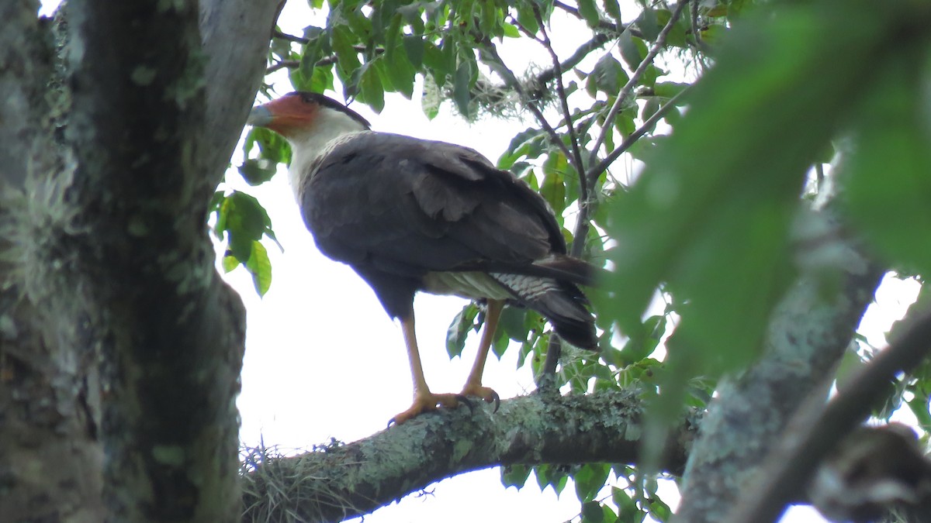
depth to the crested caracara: 1.75 m
